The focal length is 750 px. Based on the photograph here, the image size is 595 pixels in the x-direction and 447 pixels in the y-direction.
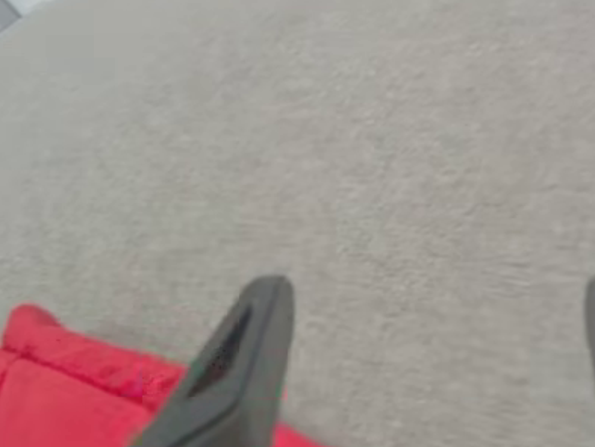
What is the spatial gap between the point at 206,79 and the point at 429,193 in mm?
185

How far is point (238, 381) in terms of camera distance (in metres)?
0.09

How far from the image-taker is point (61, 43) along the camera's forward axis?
571 mm

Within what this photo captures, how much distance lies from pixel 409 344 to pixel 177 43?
29.8cm

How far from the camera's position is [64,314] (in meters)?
0.34

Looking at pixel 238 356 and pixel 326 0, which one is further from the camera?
pixel 326 0

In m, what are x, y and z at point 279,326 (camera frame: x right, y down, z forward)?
(-0.002, 0.014, 0.100)

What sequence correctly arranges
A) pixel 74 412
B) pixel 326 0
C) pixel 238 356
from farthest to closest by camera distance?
pixel 326 0, pixel 74 412, pixel 238 356

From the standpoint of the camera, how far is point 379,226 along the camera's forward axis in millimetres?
268

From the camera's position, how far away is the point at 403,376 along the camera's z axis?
0.22 meters

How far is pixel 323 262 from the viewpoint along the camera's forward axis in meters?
0.27

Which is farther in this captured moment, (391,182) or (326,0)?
(326,0)

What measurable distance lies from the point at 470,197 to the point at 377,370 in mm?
70

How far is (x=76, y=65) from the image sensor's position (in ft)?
1.71

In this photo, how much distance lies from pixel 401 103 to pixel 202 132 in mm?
110

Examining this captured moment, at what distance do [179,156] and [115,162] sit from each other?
0.150 ft

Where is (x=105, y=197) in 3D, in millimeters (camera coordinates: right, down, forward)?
(-91, -12, 381)

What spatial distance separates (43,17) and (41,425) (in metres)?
0.48

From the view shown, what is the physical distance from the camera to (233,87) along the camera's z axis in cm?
39.0

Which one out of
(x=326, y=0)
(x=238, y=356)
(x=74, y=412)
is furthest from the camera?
(x=326, y=0)

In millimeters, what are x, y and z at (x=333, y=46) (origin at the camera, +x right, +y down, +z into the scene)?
(19, -87, 369)

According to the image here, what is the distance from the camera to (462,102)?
0.29m
